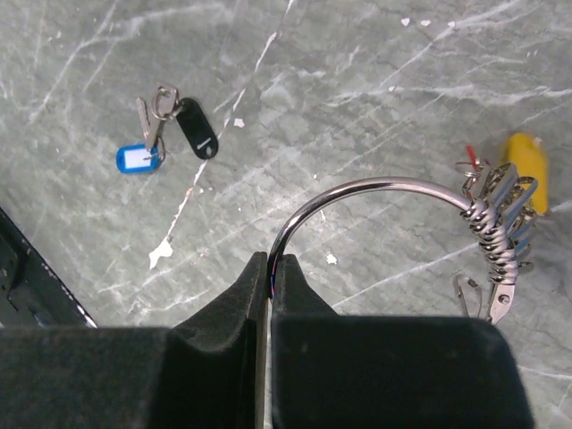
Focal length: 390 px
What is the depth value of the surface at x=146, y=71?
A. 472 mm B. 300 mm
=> B. 300 mm
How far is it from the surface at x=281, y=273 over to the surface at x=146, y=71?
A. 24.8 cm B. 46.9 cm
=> A. 24.8 cm
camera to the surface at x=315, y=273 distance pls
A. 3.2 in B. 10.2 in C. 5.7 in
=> B. 10.2 in
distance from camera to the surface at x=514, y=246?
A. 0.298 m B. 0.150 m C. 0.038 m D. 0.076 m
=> B. 0.150 m
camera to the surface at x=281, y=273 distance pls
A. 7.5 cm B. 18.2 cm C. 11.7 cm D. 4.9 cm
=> C. 11.7 cm
